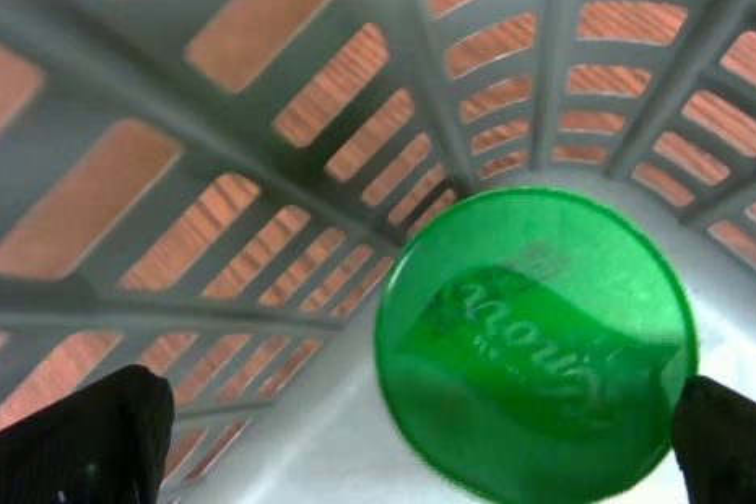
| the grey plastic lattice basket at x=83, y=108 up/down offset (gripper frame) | up: 5.6 centimeters |
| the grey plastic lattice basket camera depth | 6.1 centimeters |
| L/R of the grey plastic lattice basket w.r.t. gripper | left |
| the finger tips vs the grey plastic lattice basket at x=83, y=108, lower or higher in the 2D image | lower |
